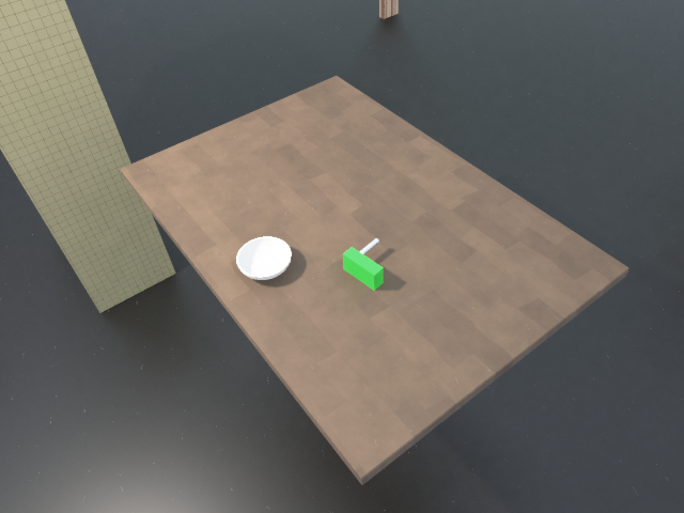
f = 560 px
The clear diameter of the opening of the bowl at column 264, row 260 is 0.109 metres.
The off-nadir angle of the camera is 42 degrees.
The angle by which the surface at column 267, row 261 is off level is 0 degrees.
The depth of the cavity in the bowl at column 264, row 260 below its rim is 0.030 metres.
